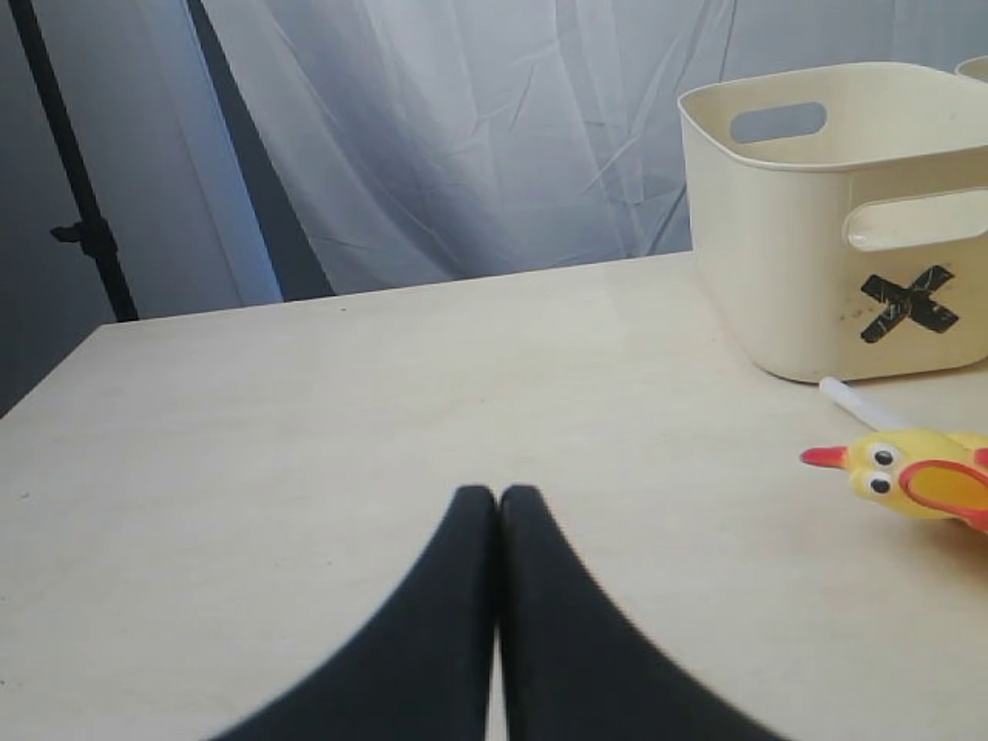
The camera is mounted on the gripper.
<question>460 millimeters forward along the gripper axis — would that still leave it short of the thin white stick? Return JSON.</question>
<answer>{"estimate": false}</answer>
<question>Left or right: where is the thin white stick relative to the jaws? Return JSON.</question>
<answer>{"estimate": "right"}</answer>
